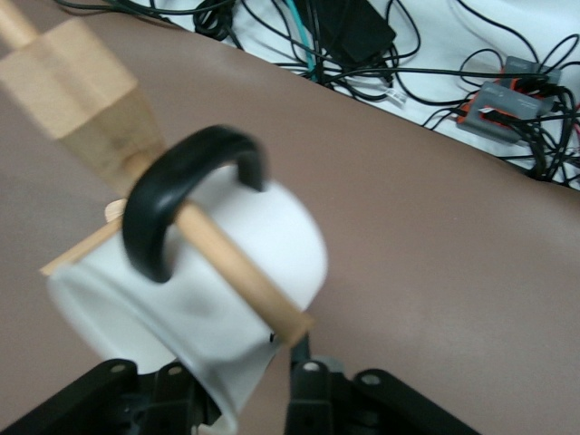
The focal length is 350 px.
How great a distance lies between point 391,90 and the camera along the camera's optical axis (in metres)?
0.51

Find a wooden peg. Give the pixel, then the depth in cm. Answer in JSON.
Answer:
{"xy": [240, 276], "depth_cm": 10.3}

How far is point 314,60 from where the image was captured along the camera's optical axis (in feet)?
1.62

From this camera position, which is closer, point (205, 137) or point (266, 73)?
point (205, 137)

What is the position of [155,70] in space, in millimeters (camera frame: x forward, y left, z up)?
(450, 177, 195)

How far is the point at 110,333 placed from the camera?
0.18 m

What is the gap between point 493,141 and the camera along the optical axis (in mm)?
526

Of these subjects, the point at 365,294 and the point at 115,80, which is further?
the point at 365,294

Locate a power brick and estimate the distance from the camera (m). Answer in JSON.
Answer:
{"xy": [379, 51], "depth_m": 0.505}

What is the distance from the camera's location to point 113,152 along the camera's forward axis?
0.334 feet

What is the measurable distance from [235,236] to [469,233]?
17.58 inches

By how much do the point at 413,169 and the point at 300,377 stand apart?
0.43 m

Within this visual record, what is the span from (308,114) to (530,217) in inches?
14.09

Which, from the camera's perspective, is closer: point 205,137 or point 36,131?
point 205,137

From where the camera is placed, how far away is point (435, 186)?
0.49 m

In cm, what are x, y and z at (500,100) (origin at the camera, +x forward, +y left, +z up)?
(49.2, -29.4, 17.1)

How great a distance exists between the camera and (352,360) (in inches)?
16.80

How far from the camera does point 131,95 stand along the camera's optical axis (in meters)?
0.10

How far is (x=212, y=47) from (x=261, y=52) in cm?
6.6
